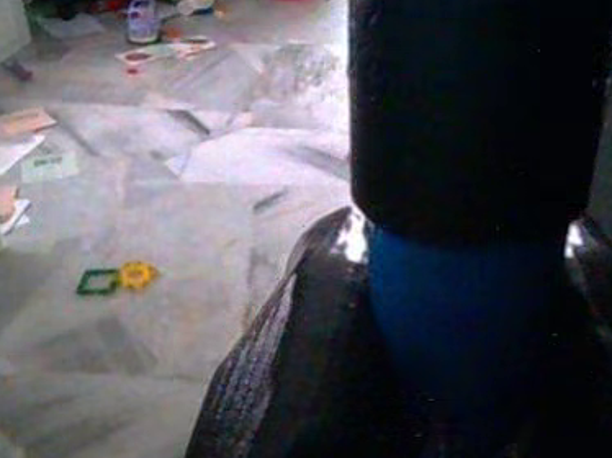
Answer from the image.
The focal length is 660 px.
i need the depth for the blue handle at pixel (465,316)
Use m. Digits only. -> 0.062
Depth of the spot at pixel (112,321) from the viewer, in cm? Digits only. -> 127.6
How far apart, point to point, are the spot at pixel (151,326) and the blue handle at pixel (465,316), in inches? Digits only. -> 49.0
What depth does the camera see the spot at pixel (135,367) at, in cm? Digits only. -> 118.3
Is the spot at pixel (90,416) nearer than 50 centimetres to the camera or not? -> no
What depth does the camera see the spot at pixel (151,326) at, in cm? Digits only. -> 126.1
